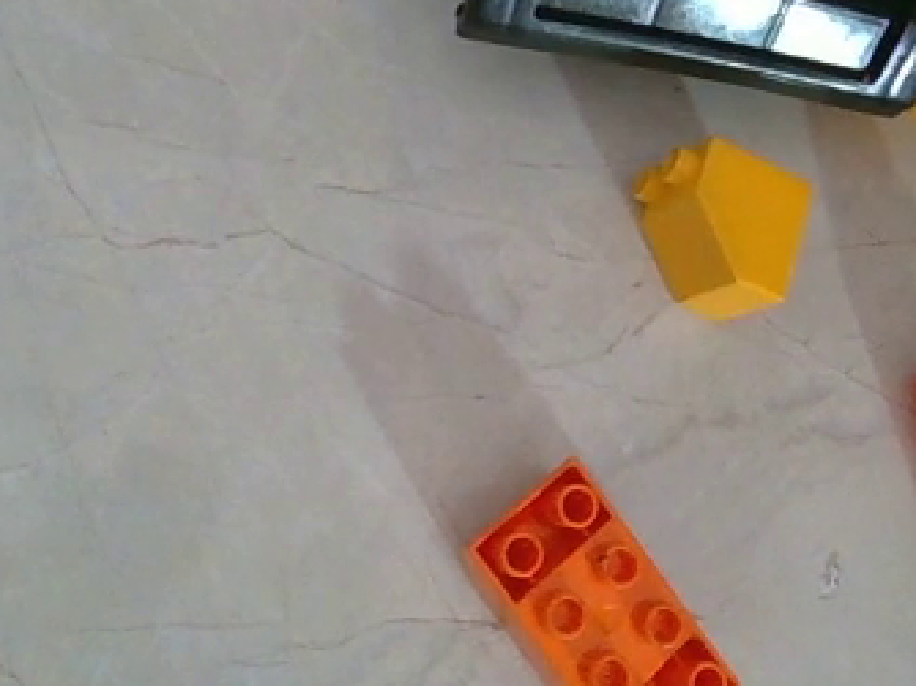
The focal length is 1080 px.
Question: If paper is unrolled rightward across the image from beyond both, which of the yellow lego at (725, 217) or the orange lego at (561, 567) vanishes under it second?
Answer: The yellow lego.

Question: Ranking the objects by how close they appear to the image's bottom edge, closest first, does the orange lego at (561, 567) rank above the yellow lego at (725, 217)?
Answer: Yes.

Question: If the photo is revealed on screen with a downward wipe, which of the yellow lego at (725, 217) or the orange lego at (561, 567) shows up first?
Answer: The yellow lego.

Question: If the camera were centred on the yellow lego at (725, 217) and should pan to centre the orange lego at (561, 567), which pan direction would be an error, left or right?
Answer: Right.

